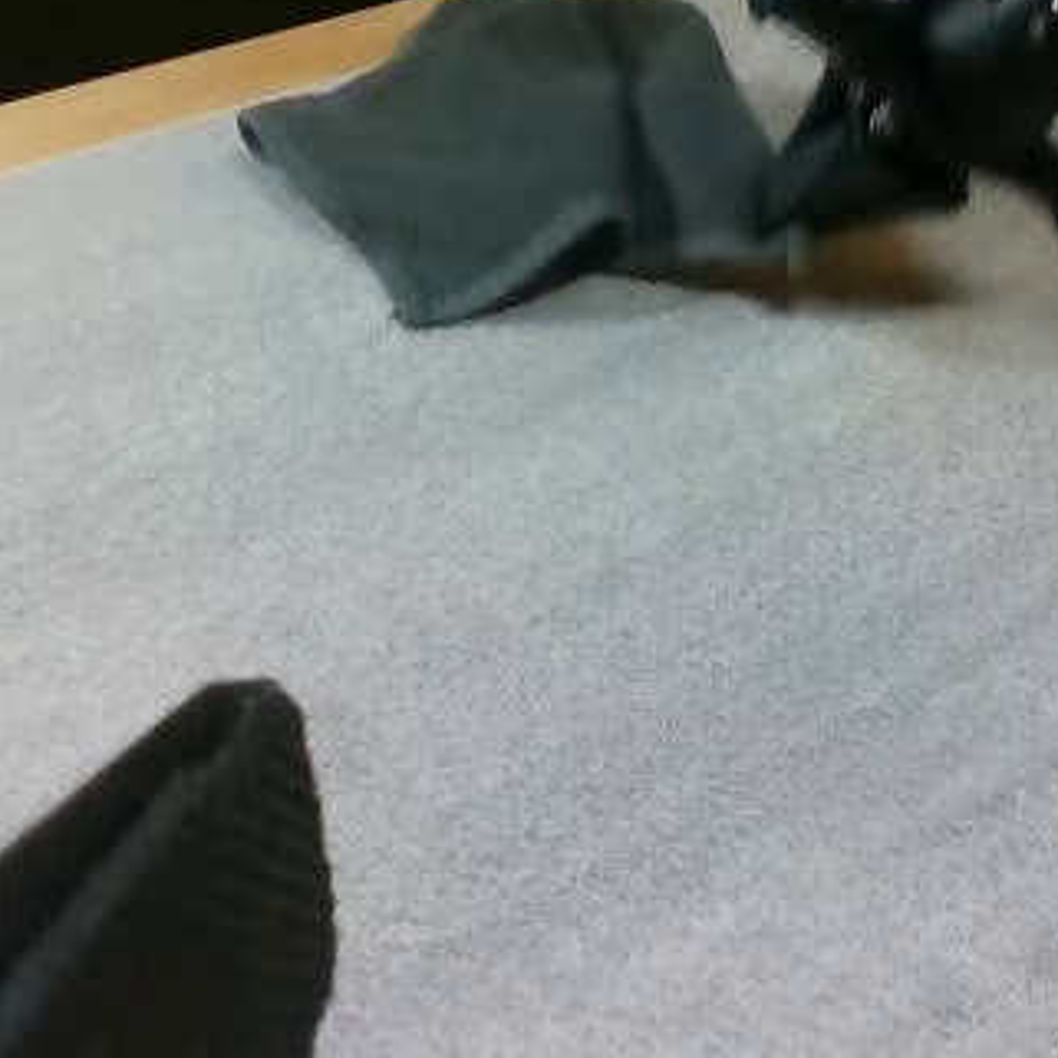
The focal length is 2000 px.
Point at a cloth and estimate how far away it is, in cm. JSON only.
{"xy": [558, 133], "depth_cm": 73.3}
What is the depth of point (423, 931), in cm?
47.5
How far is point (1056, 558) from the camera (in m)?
0.595
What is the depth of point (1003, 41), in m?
0.612
